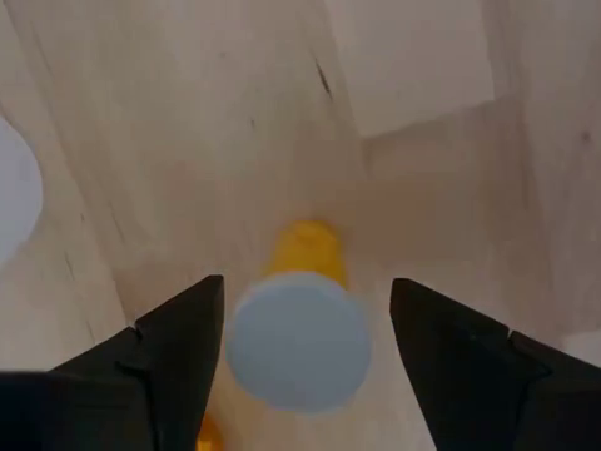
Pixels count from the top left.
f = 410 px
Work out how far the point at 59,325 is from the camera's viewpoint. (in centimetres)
14.3cm
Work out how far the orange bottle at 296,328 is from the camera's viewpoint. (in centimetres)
7.7cm
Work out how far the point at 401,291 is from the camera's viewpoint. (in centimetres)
10.2cm
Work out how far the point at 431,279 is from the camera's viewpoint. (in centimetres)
13.4cm
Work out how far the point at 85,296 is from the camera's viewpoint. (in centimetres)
14.0cm
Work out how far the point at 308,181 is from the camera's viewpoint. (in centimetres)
12.9cm
